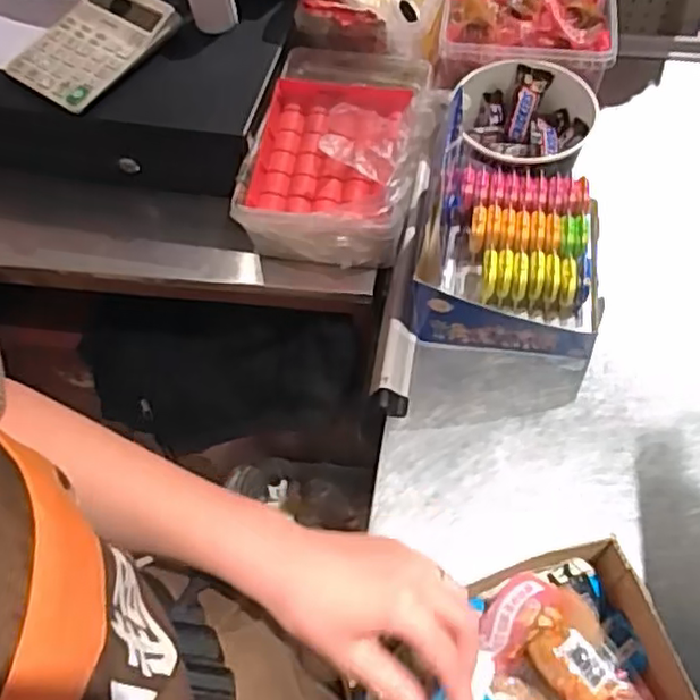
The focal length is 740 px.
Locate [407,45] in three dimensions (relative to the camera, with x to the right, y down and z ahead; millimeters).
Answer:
(67, -351, 817)

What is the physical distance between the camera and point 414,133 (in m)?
0.737

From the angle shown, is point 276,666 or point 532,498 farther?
point 532,498

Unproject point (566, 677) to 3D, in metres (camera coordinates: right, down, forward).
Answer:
(0.149, 0.222, 0.523)

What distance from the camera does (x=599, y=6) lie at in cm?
80.7

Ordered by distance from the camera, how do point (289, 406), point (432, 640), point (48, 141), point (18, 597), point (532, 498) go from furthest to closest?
point (289, 406)
point (48, 141)
point (532, 498)
point (432, 640)
point (18, 597)

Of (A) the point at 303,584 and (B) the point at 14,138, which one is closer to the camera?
(A) the point at 303,584

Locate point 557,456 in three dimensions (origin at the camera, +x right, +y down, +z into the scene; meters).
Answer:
(0.190, 0.095, 0.674)

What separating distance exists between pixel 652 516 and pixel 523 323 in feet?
0.660

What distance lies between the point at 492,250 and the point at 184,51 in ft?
1.445

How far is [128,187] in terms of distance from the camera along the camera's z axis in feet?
2.929

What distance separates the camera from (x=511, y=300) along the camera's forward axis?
695 millimetres

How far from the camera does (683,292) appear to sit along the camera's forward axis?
76.0 cm

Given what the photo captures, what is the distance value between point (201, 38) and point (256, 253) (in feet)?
0.886

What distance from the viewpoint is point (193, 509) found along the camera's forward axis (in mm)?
460

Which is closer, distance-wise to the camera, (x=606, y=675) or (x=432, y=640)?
(x=432, y=640)

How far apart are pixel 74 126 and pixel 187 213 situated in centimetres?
15.5

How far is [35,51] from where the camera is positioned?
0.824 m

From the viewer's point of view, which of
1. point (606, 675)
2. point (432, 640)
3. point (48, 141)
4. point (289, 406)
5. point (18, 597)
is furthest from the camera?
point (289, 406)

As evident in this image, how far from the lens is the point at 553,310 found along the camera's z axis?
0.705 metres

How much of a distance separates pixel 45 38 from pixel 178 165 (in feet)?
0.693

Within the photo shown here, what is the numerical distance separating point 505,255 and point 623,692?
358 mm

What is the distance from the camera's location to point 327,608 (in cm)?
44.5
